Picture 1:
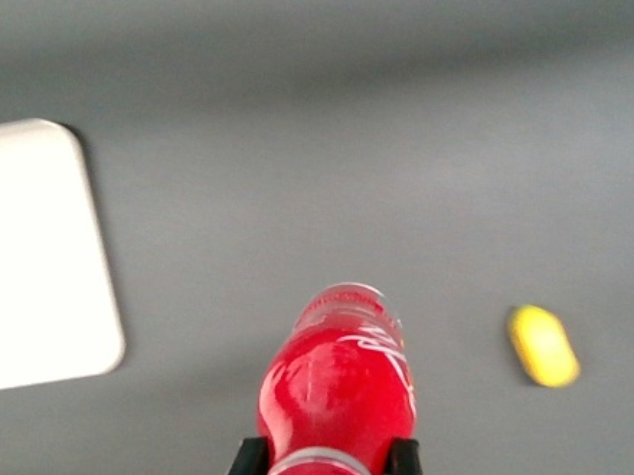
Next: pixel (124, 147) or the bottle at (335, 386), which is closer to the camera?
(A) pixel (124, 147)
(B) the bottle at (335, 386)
(B)

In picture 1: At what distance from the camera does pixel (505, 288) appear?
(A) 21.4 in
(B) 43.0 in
(A)

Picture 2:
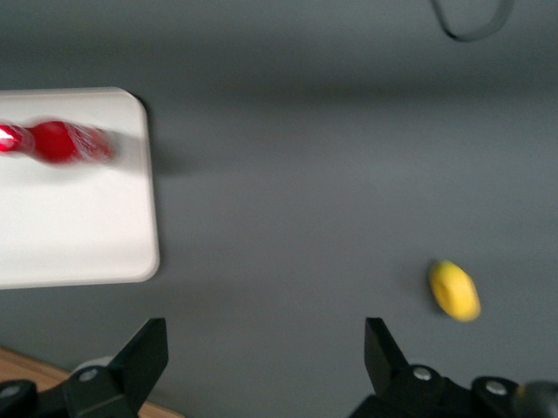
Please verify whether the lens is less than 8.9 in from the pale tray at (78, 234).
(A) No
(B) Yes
(A)

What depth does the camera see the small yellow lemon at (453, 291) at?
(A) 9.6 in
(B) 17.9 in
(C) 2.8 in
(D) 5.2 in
(B)

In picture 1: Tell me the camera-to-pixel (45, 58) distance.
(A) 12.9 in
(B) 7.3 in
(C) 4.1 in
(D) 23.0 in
(D)

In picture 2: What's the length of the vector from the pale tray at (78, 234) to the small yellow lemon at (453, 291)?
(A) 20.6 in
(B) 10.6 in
(A)

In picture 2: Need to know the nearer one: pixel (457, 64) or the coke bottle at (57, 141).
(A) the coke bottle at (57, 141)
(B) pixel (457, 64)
(A)

